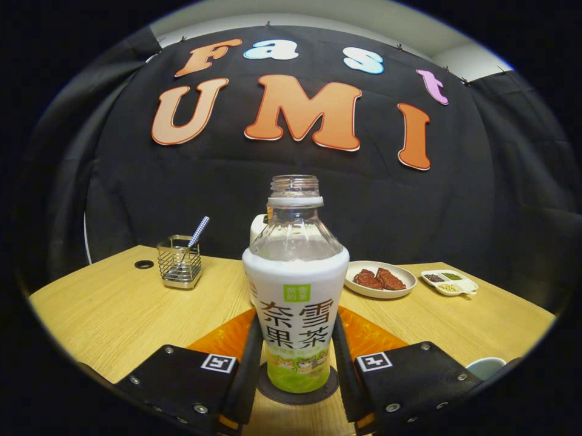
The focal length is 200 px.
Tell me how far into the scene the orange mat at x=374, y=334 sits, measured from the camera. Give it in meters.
0.089
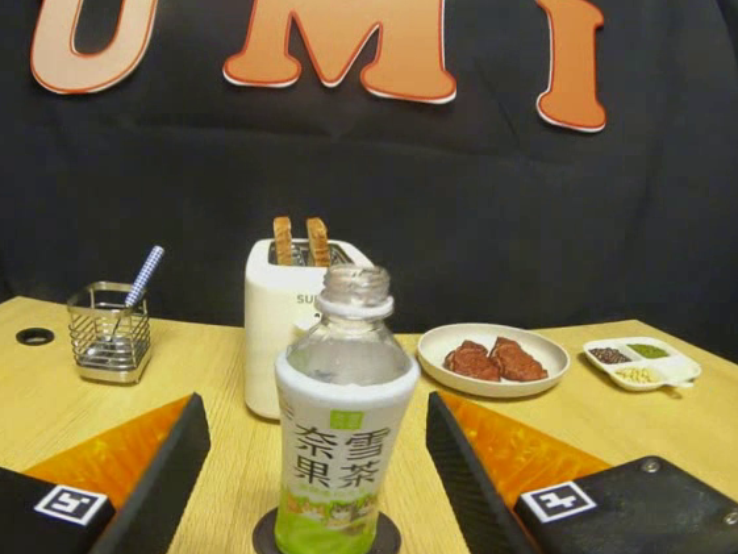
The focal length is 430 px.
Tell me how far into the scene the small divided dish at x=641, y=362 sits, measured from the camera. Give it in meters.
0.459
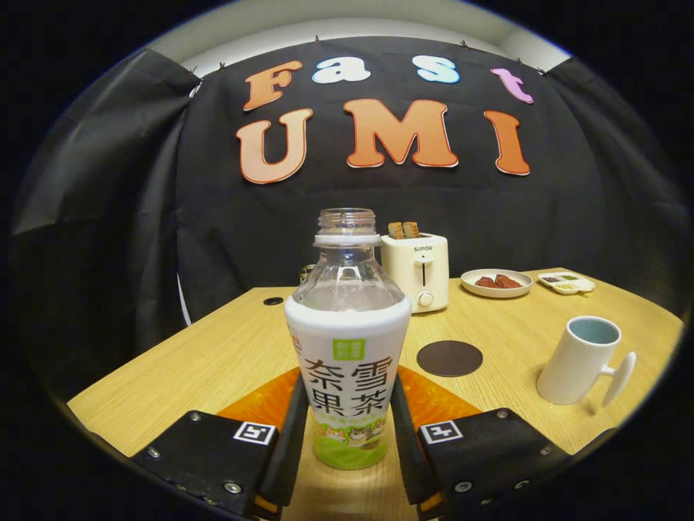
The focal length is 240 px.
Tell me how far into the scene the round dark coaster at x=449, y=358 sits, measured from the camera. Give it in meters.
0.251
